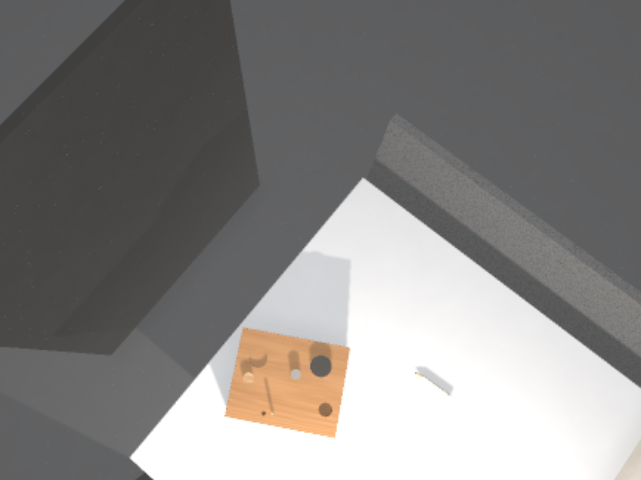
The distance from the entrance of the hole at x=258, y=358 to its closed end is 0.6 centimeters.
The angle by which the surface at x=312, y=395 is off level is 0°.
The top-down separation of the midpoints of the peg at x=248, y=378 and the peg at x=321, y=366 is 14.1 centimeters.
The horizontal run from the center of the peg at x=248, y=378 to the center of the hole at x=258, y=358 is 4.1 centimeters.
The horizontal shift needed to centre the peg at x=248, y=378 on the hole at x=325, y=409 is 15.9 centimeters.
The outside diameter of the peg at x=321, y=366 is 4.1 centimeters.
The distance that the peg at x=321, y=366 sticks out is 1.0 centimeters.
